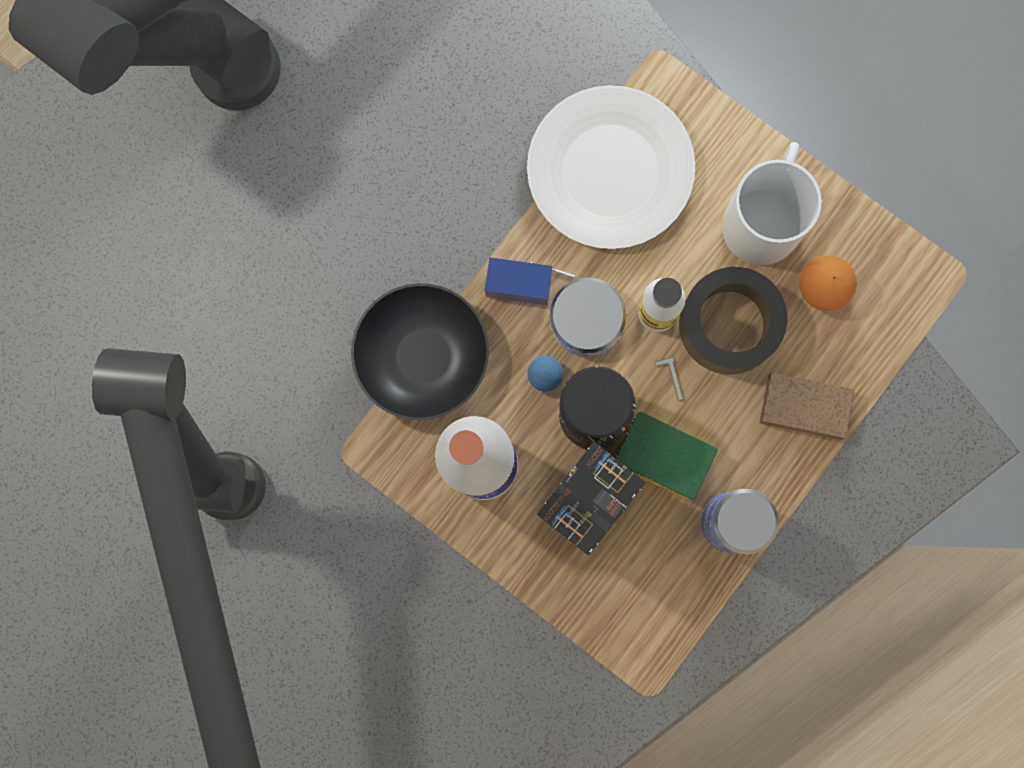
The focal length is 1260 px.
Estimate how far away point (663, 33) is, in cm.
146.2
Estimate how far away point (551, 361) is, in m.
1.384
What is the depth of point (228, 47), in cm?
133.8
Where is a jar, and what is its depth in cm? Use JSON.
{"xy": [596, 407], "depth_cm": 125.8}
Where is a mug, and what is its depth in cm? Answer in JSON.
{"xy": [771, 210], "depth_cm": 142.7}
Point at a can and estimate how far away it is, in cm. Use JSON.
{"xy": [587, 317], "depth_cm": 138.8}
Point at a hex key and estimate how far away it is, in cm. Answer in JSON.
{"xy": [673, 375], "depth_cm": 140.6}
